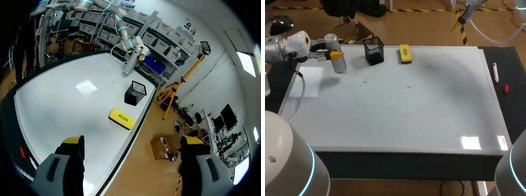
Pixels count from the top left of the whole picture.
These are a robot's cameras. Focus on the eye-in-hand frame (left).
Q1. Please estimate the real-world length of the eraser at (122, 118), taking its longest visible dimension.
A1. roughly 11 cm

